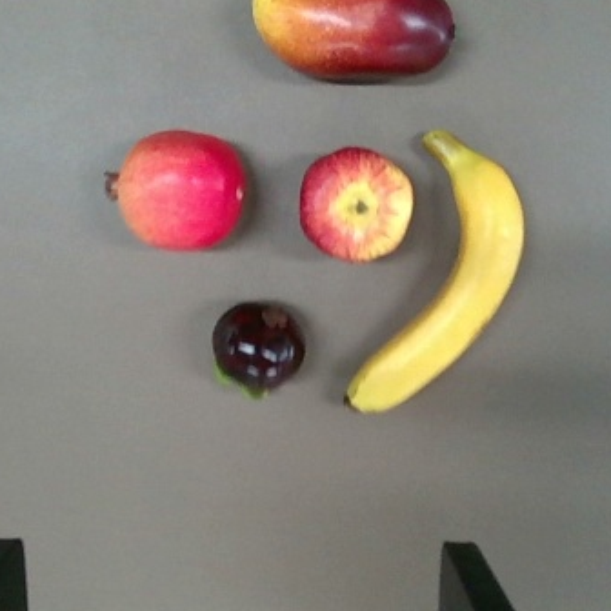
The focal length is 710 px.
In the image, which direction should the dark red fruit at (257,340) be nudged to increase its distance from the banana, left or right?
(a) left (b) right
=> a
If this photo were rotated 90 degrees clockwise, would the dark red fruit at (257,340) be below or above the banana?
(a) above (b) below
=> a
